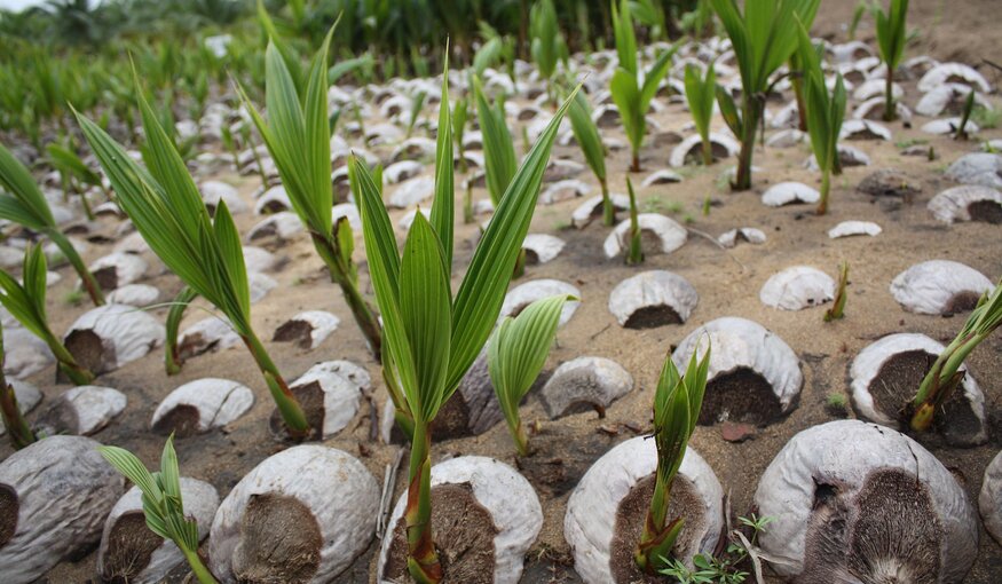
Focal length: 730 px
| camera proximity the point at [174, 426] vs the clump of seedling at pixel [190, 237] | clump of seedling at pixel [190, 237] |
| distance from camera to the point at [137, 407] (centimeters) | 159 |
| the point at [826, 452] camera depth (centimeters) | 102 |
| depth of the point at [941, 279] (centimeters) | 139 |
